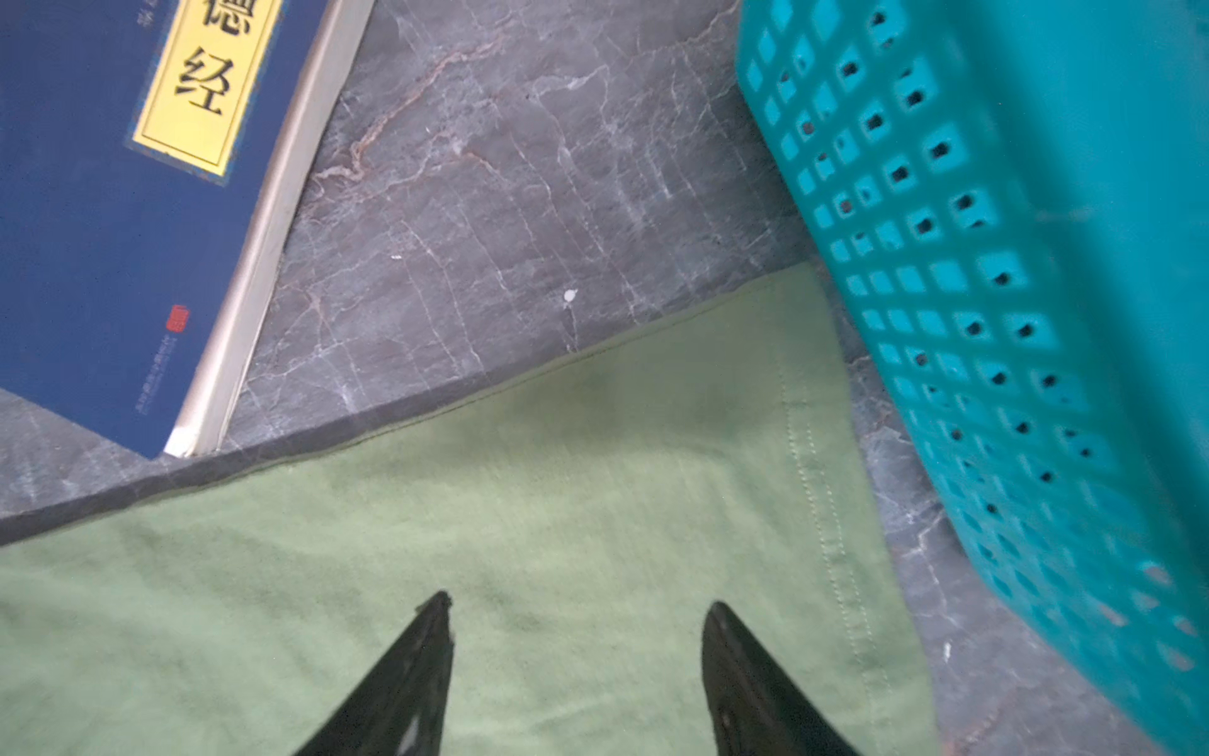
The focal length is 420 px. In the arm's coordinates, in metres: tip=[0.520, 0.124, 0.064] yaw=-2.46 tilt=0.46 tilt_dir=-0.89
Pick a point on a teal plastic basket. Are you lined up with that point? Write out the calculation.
Teal plastic basket: pixel (1014, 295)
Spot straight below the gripper: (574, 534)
Gap right in the picture ≈ 0.076 m
Gap up in the picture ≈ 0.064 m
Picture right, in the arm's axes = (cos(yaw), sin(yaw)) = (cos(-2.46), sin(-2.46)) = (-0.777, -0.630)
Picture up, in the arm's axes = (-sin(yaw), cos(yaw)) = (0.630, -0.777)
Move = gap right · picture right + gap up · picture up = 0.076 · (-0.777, -0.630) + 0.064 · (0.630, -0.777) = (-0.019, -0.098) m
New position = tip + move = (0.520, 0.124) + (-0.019, -0.098) = (0.501, 0.026) m
Length of the move = √((-0.019)² + (-0.098)²) = 0.100 m
Lined up (within 0.02 m)? 0.100 ≥ 0.02, so no
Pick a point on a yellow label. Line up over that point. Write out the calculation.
Yellow label: pixel (202, 99)
Spot straight below the gripper: (574, 534)
Gap right in the picture ≈ -0.109 m
Gap up in the picture ≈ 0.128 m
Picture right, in the arm's axes = (cos(yaw), sin(yaw)) = (cos(-2.46), sin(-2.46)) = (-0.777, -0.630)
Picture up, in the arm's axes = (-sin(yaw), cos(yaw)) = (0.630, -0.777)
Move = gap right · picture right + gap up · picture up = -0.109 · (-0.777, -0.630) + 0.128 · (0.630, -0.777) = (0.165, -0.031) m
New position = tip + move = (0.520, 0.124) + (0.165, -0.031) = (0.685, 0.093) m
Length of the move = √(0.165² + (-0.031)²) = 0.168 m
Lined up to begin with (within 0.02 m)? 0.168 ≥ 0.02, so no
